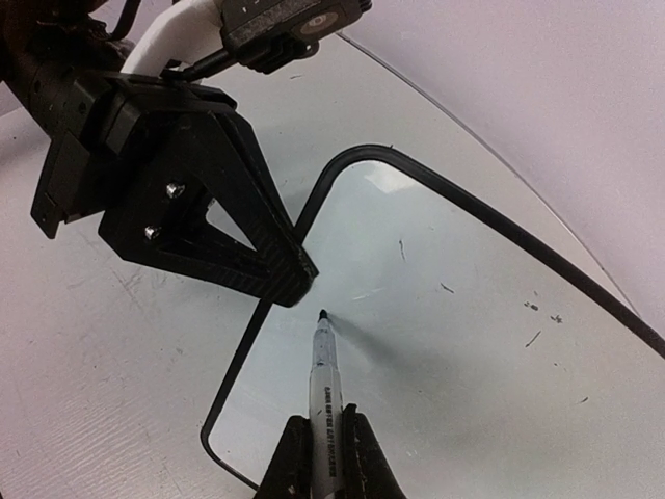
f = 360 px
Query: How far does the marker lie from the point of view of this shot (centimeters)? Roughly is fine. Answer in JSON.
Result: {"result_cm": 11}
